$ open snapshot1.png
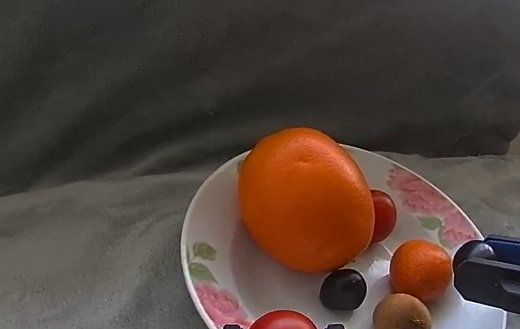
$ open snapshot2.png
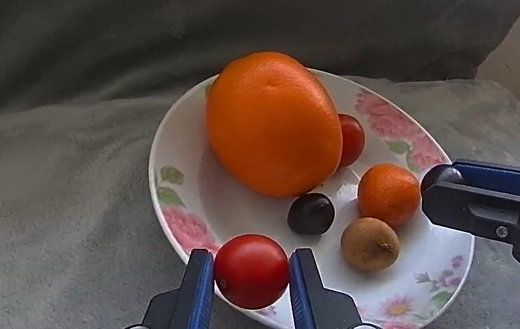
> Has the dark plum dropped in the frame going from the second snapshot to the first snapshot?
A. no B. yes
B.
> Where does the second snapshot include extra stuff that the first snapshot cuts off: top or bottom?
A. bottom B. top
A.
